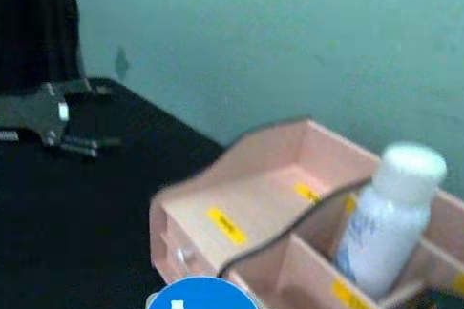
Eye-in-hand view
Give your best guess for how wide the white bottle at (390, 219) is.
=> 43 millimeters
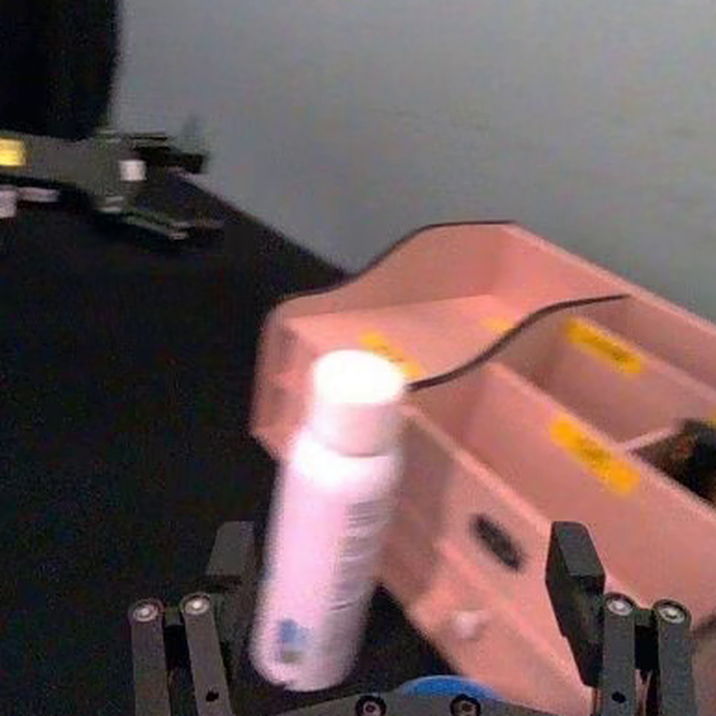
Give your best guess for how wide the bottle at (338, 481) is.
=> 43 millimeters
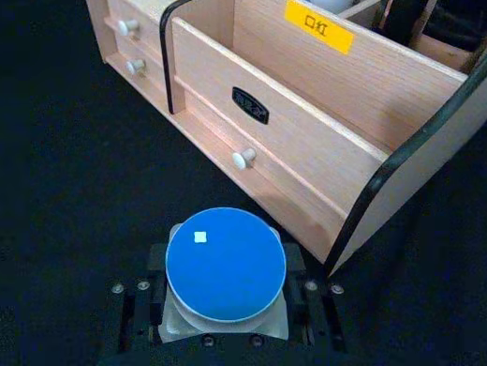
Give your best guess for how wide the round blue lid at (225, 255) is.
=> 46 millimeters
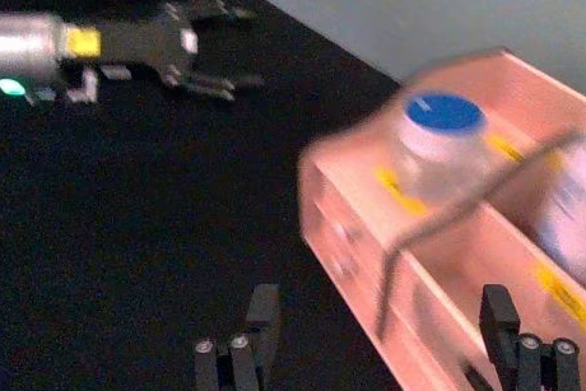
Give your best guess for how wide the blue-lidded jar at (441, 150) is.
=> 60 millimeters
